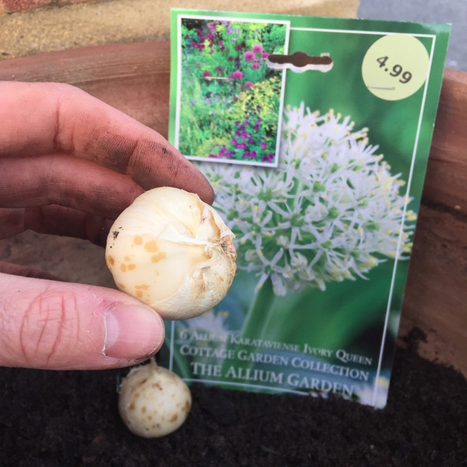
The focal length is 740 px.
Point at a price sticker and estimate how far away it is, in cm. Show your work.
Location: (395, 66)
Endpoints: (368, 89), (422, 43)
Size in pixels = sqrt((422 - 368)^2 + (89 - 43)^2) = 71 px
True size: about 2.4 cm
Depth = focal length * true size / size in pixels = 740 * 2.4 / 71 = 25.0 cm
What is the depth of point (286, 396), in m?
0.29
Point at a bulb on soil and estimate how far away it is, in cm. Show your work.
Location: (153, 401)
Endpoints: (136, 367), (169, 433)
Size in pixels = sqrt((169 - 136)^2 + (433 - 367)^2) = 74 px
True size: about 2.7 cm
Depth = focal length * true size / size in pixels = 740 * 2.7 / 74 = 27.0 cm
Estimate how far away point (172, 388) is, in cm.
27.2
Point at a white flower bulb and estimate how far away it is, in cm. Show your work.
Location: (172, 253)
Endpoints: (126, 208), (220, 300)
Size in pixels = sqrt((220 - 126)^2 + (300 - 208)^2) = 132 px
True size: about 3.7 cm
Depth = focal length * true size / size in pixels = 740 * 3.7 / 132 = 20.7 cm
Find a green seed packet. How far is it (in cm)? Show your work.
Location: (306, 193)
Endpoints: (297, 392), (309, 18)
Size in pixels = sqrt((309 - 297)^2 + (392 - 18)^2) = 374 px
True size: about 13.7 cm
Depth = focal length * true size / size in pixels = 740 * 13.7 / 374 = 27.1 cm
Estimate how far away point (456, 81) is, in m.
0.26
